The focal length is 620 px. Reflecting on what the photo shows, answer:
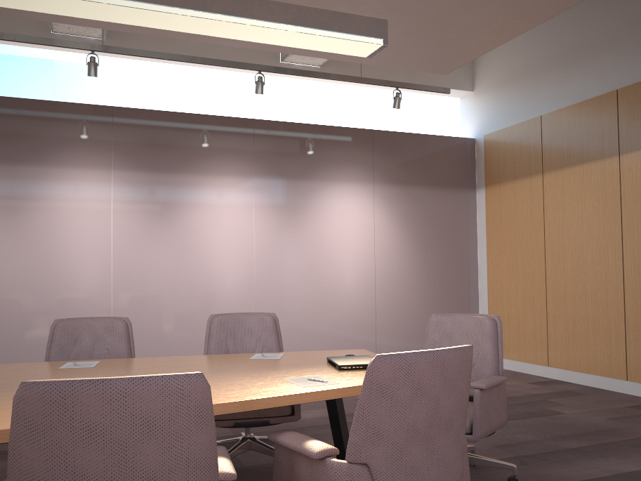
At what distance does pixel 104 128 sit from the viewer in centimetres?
664

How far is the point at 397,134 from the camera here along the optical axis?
799 cm

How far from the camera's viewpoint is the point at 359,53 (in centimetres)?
337

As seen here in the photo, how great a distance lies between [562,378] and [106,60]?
621cm

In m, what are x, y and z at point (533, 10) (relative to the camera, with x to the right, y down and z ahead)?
(1.53, -1.66, 4.49)

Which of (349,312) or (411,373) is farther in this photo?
(349,312)

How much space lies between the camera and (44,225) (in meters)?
6.36

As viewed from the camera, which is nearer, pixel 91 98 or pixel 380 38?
pixel 380 38

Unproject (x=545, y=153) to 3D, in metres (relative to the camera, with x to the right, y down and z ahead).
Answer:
(2.60, -1.01, 7.18)

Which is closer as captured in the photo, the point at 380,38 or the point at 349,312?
the point at 380,38

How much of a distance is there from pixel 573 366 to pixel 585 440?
2472 mm

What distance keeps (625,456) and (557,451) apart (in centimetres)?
42

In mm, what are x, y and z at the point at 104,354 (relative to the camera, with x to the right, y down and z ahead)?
(-1351, 713, 3907)

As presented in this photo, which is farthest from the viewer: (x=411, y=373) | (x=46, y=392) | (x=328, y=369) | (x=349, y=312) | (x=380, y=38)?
(x=349, y=312)

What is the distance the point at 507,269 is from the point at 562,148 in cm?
167

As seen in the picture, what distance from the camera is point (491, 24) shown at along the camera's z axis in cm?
476

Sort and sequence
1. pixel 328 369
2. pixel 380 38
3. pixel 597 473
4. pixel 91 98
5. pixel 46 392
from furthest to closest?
1. pixel 91 98
2. pixel 597 473
3. pixel 380 38
4. pixel 328 369
5. pixel 46 392

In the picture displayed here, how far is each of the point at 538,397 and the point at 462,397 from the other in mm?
4282

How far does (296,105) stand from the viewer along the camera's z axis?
7.84 m

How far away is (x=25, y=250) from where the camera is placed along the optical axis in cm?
628

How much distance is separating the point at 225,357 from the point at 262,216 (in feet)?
12.8

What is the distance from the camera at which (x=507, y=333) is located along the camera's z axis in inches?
305

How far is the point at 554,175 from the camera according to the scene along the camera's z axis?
278 inches
